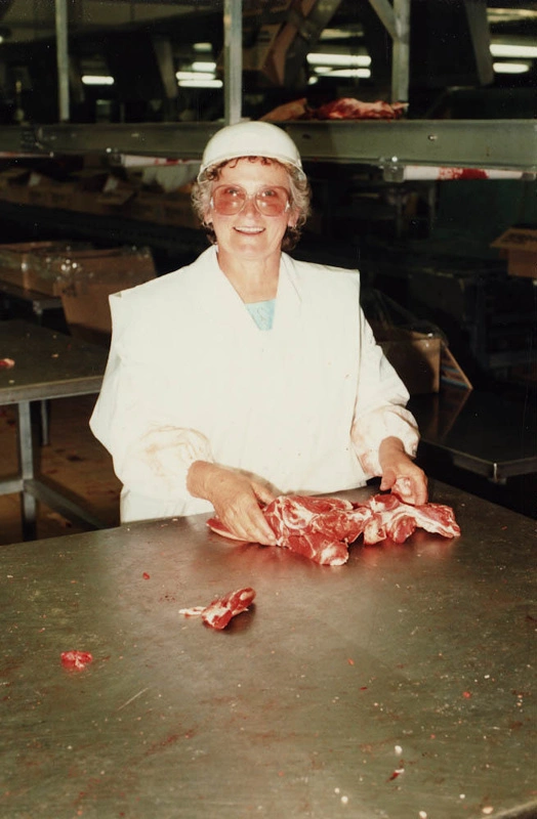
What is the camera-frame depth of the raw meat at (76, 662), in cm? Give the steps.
Opposite edges: (60, 660), (92, 660)
Actual span across the view ≈ 4.8 cm
Apparent span = 92 − 60 = 32 px
Focal length ≈ 1000 px
Depth = focal length × actual span / apparent span = 1000 × 4.8 / 32 = 150.0 cm
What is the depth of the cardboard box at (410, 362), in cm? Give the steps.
Opposite edges: (374, 324), (471, 390)
Actual span across the view ≈ 43.8 cm
Apparent span = √((471 − 374)² + (390 − 324)²) = 117 px
Depth = focal length × actual span / apparent span = 1000 × 43.8 / 117 = 374.4 cm
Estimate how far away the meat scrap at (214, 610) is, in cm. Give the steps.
Opposite edges: (183, 616), (255, 592)
Actual span across the view ≈ 12.3 cm
Apparent span = √((255 − 183)² + (616 − 592)²) = 76 px
Depth = focal length × actual span / apparent span = 1000 × 12.3 / 76 = 161.8 cm
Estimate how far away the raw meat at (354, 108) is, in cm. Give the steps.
Opposite edges: (312, 110), (407, 110)
Actual span across the view ≈ 29.3 cm
Apparent span = 407 − 312 = 95 px
Depth = focal length × actual span / apparent span = 1000 × 29.3 / 95 = 308.4 cm
